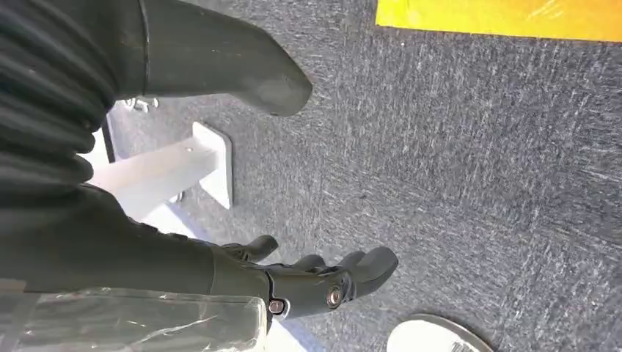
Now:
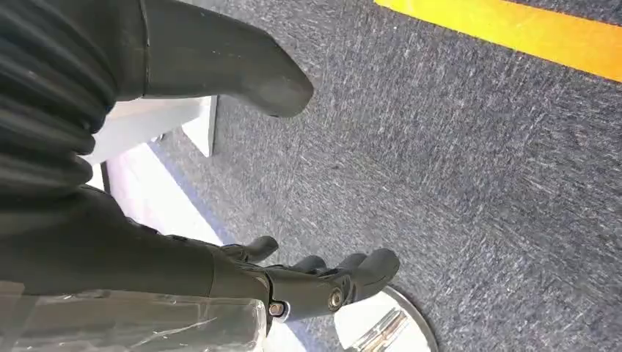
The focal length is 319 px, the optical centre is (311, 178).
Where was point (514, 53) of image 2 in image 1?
[538, 41]
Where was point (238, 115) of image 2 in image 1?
[254, 161]
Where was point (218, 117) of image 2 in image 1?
[234, 167]
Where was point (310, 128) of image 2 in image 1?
[330, 161]
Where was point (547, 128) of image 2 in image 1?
[596, 111]
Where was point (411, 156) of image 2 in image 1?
[444, 170]
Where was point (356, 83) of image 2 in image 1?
[371, 107]
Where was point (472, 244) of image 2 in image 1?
[534, 255]
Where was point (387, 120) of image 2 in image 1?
[411, 137]
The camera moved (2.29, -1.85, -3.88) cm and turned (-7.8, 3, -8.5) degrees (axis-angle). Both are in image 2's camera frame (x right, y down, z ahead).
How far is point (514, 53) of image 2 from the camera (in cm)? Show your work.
Same point in image 1: (538, 41)
Lens distortion: small
With the camera's turn undone = (538, 41) rotated by (7.8, -3, 8.5) degrees = (548, 29)
Shift in x = 548 - 514 = 34 px
Pixels from centre = 548 - 311 = 237 px
Depth = (focal length * move right - pixels from centre * move ahead) / shift = (319 * 2.29 - 237 * (-3.88)) / 34 = (730.51 - (-919.56)) / 34 = 1650.07 / 34 = 48.5 cm
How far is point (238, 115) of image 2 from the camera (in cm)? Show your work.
Same point in image 1: (254, 161)
Lens distortion: small
With the camera's turn undone = (254, 161) rotated by (7.8, -3, 8.5) degrees = (242, 107)
Shift in y = 107 - 115 = -8 px, too small to triangulate
Depth ~ 108.2 cm
